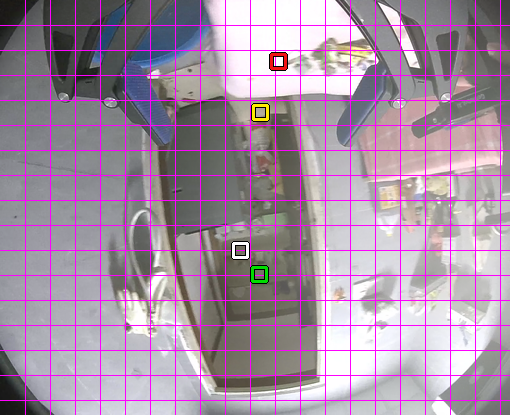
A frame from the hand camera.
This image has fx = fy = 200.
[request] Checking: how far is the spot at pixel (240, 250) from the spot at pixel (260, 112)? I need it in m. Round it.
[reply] ~1.4 metres.
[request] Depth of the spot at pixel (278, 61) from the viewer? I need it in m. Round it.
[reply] ~0.3 metres.
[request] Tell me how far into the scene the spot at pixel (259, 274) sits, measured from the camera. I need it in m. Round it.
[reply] ~2.1 metres.
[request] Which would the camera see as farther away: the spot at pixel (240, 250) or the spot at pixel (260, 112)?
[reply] The spot at pixel (240, 250).
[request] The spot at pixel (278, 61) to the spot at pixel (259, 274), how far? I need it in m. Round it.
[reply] ~2.1 metres.
